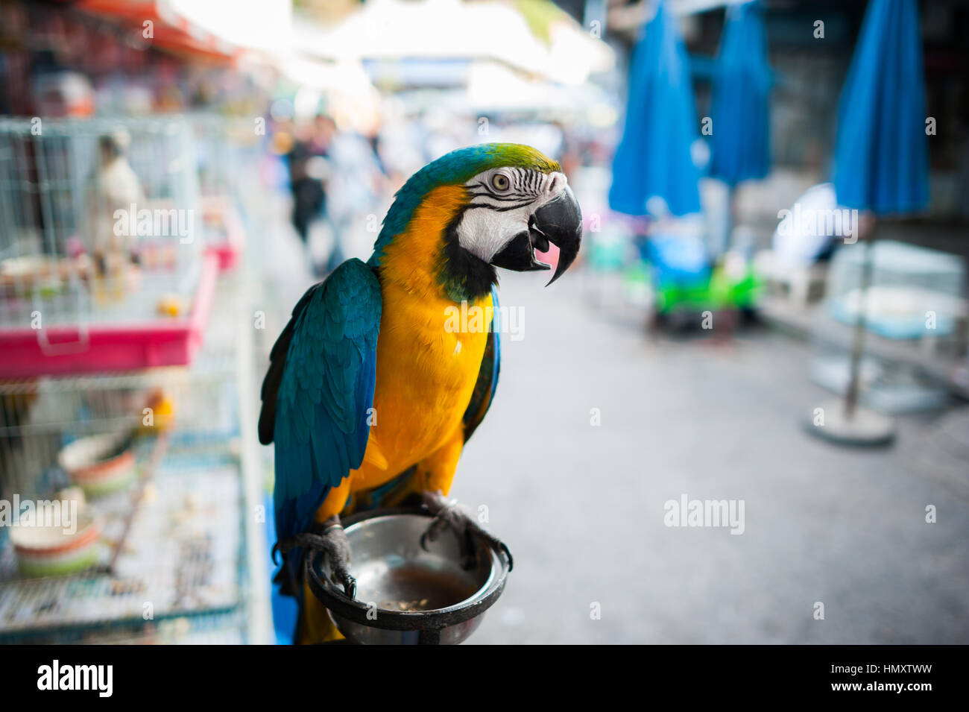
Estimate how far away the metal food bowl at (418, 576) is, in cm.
122.1
